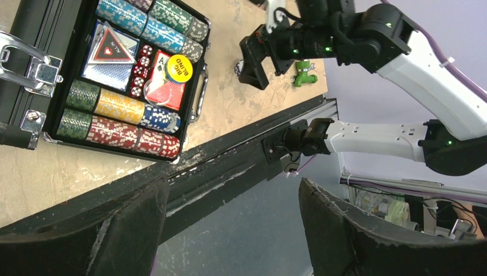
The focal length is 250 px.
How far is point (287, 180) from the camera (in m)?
0.72
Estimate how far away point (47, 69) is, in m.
0.16
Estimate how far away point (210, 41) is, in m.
0.54
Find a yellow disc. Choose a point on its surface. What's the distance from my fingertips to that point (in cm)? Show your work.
Where the fingertips would meet: at (233, 180), depth ≈ 14.8 cm
Yellow disc: at (178, 65), depth ≈ 44.8 cm
Ahead = object depth - fingertip depth = 44.8 - 14.8 = 30.0 cm
Right of the fingertips ≈ -11.8 cm
Down from the fingertips ≈ -15.9 cm
Straight-line distance = √(ahead² + right² + down²) = √(30.0² + (-11.8)² + (-15.9)²) = 35.9 cm
